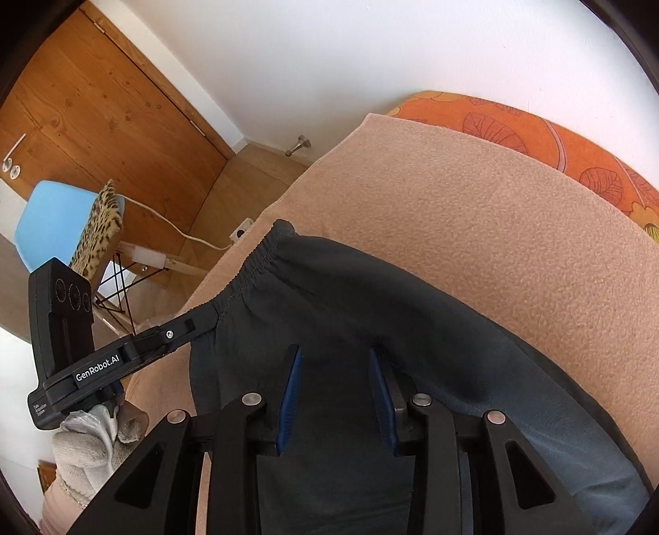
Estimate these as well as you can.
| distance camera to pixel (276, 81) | 428 millimetres. |
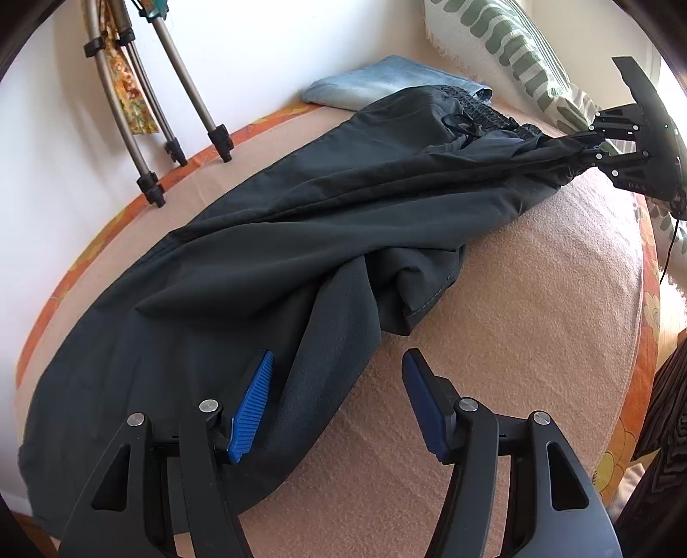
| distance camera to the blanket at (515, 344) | 214 millimetres. |
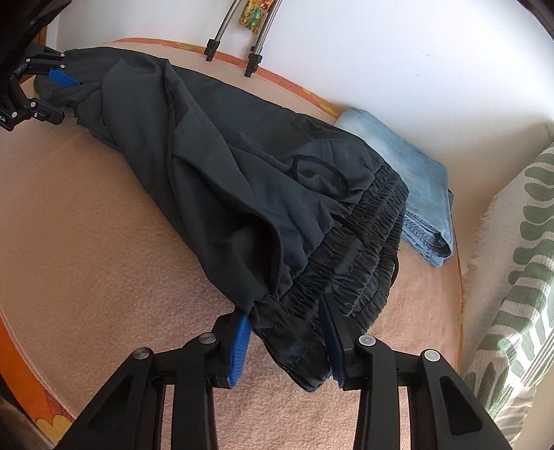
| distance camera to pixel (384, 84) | 355 millimetres. |
